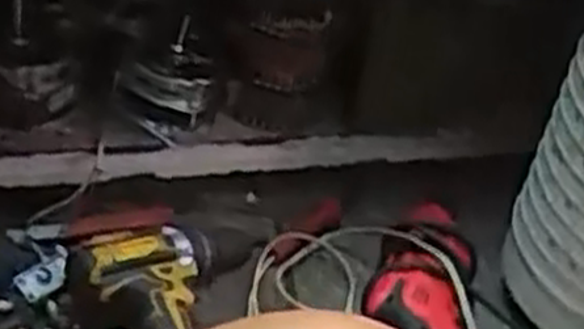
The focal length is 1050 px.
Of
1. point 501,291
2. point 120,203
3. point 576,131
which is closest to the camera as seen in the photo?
point 576,131

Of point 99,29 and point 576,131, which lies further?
point 99,29

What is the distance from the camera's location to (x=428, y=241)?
106.2 cm

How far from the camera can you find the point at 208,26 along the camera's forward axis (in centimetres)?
109.8

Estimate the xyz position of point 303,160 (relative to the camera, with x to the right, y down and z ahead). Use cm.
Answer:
(1.3, -0.5, 121.0)

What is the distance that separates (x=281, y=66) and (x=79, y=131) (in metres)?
0.23

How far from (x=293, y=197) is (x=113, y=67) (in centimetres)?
25.7

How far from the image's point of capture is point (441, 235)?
1.07 meters

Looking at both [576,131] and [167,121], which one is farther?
[167,121]

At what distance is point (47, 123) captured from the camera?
3.527ft

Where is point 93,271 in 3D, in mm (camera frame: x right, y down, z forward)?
(-186, 101, 978)

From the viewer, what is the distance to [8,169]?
1121 mm

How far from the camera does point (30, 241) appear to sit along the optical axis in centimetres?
107.3

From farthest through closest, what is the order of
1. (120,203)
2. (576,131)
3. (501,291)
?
(120,203) → (501,291) → (576,131)

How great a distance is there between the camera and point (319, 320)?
396 mm

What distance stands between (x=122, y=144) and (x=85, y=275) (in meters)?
0.21

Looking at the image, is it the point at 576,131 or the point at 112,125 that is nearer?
the point at 576,131

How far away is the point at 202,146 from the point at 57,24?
212 millimetres

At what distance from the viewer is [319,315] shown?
0.40 meters

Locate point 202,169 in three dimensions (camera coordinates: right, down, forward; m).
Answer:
(-0.103, 0.006, 1.201)

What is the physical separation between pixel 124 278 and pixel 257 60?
290 millimetres

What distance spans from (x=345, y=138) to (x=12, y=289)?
16.00 inches

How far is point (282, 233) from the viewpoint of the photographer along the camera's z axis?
1.12 metres
